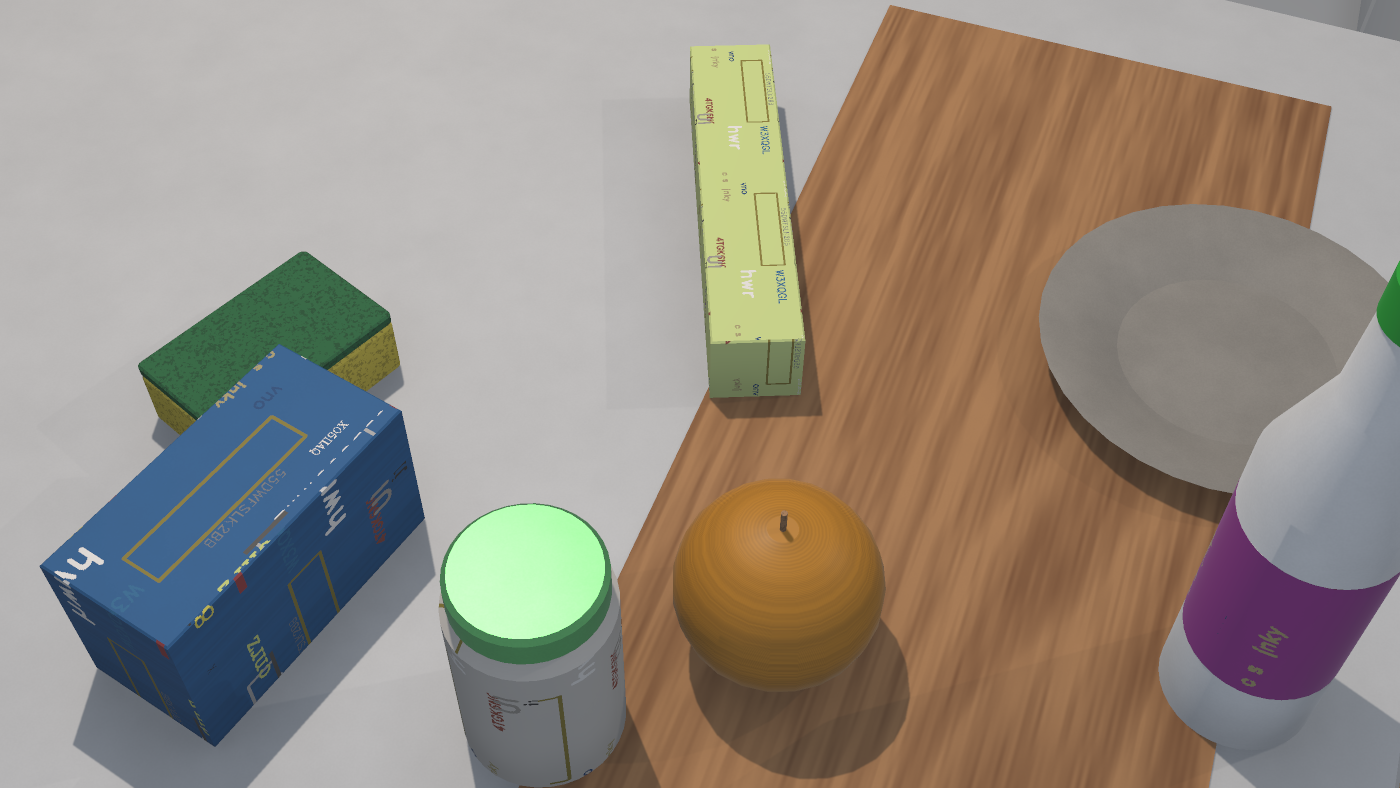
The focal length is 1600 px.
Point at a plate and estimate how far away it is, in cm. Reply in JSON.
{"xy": [1200, 330], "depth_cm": 75.1}
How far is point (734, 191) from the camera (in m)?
0.76
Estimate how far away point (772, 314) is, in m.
0.71
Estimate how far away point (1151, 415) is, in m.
0.71
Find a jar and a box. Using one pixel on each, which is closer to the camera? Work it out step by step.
Jar: at (534, 643), depth ≈ 52.6 cm
Box: at (744, 225), depth ≈ 74.3 cm
Compare the depths: 52.6 < 74.3
Closer to the camera: jar
